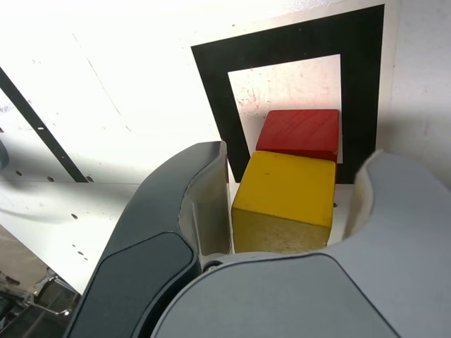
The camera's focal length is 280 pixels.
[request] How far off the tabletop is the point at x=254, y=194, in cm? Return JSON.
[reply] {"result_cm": 6.9}
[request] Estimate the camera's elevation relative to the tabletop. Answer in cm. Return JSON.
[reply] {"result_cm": 15.1}
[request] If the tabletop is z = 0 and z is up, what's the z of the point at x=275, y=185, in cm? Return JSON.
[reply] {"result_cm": 6.2}
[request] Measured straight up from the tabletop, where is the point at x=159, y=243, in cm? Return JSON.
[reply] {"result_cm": 11.8}
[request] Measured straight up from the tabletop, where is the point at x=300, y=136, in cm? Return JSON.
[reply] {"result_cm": 2.7}
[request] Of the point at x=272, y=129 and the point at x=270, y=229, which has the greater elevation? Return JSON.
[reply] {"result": "point at x=270, y=229"}
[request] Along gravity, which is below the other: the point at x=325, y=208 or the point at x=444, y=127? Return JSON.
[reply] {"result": "point at x=444, y=127"}
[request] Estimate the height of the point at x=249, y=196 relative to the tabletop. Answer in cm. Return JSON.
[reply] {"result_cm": 7.0}
